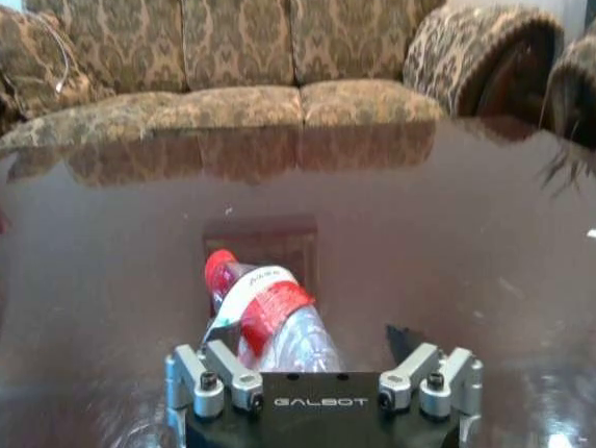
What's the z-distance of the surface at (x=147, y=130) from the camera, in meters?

approx. 1.11 m

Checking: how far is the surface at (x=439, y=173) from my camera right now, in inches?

approx. 21 in

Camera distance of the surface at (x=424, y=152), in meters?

approx. 0.62 m

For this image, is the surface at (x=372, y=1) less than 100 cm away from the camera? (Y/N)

N

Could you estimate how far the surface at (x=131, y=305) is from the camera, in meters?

approx. 0.30 m

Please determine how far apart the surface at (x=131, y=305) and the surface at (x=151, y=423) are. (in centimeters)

approx. 12 cm

